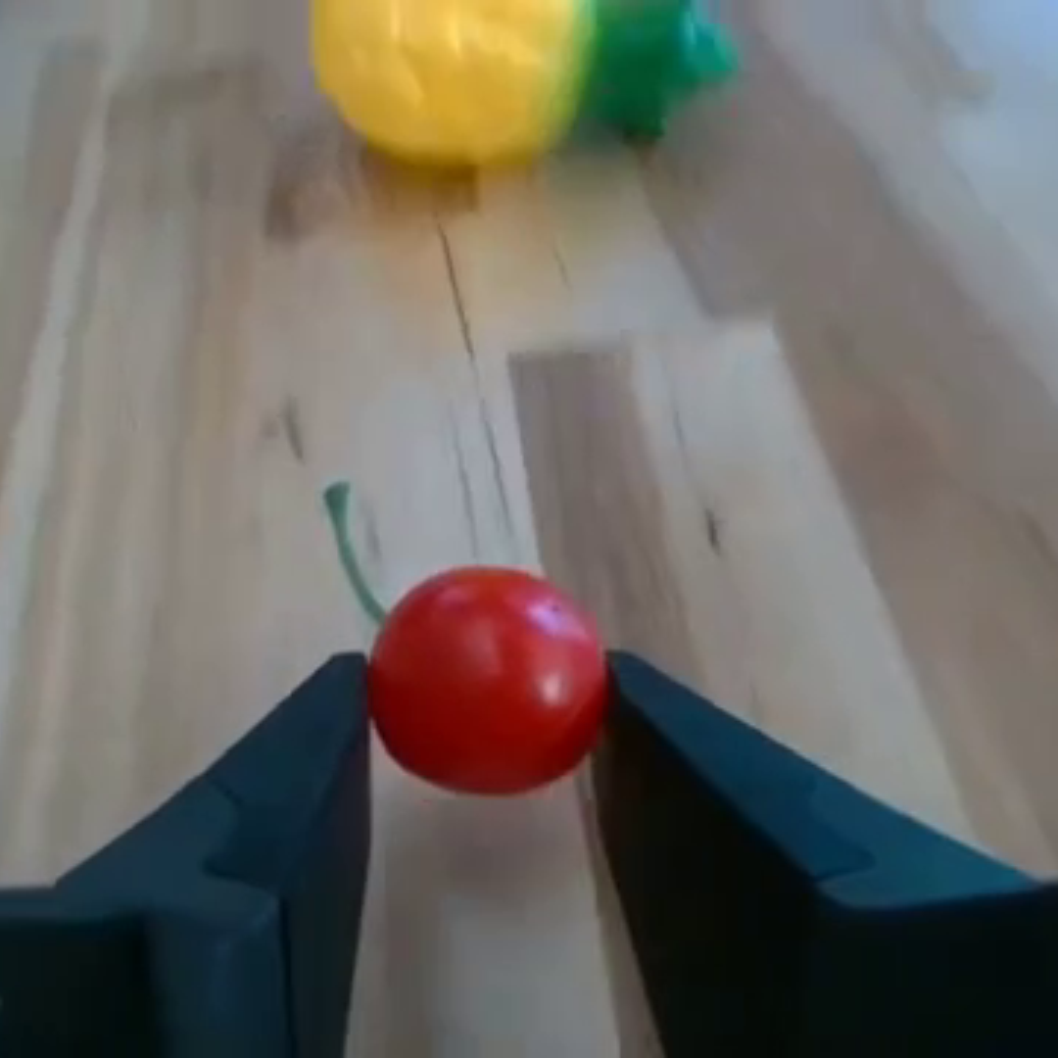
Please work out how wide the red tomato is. Around 0.9 in
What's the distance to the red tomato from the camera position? Around 3.6 in
